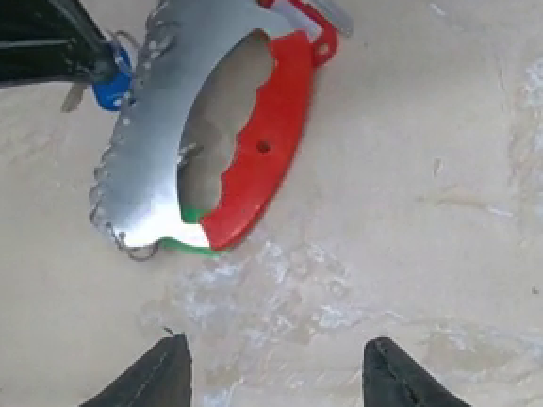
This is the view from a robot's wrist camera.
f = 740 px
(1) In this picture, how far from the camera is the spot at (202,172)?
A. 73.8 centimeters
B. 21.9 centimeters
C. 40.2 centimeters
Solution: C. 40.2 centimeters
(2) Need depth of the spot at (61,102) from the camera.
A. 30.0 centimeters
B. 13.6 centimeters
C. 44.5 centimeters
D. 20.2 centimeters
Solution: C. 44.5 centimeters
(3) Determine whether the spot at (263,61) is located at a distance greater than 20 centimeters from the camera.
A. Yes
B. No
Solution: A. Yes
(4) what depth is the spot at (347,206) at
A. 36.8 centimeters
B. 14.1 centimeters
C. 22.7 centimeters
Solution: A. 36.8 centimeters
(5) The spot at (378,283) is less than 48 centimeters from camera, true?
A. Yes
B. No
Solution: A. Yes
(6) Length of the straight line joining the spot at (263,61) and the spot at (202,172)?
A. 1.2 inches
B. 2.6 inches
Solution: B. 2.6 inches
